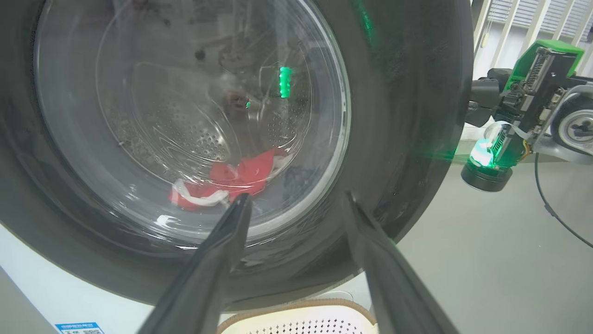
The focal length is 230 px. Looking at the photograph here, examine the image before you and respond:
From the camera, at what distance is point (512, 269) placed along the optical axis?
70.4cm

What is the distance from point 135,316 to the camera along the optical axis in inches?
14.85

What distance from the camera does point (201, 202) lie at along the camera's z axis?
34.0 centimetres

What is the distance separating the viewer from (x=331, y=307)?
0.430 metres

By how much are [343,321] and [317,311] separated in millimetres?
58

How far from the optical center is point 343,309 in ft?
1.403

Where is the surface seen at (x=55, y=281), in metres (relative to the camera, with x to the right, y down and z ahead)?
(-0.359, 0.152, 0.312)

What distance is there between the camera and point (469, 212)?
0.987 metres

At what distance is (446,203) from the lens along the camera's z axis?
105.0 centimetres

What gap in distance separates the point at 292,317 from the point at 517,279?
0.737m

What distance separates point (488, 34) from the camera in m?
1.297

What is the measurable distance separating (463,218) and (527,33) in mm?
1242

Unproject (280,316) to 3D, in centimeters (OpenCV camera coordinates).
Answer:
(-3.2, 25.7, 41.8)

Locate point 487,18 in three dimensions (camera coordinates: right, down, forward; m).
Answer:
(1.101, -0.937, 1.235)

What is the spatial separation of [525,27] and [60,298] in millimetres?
2211

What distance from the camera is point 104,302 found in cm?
35.0
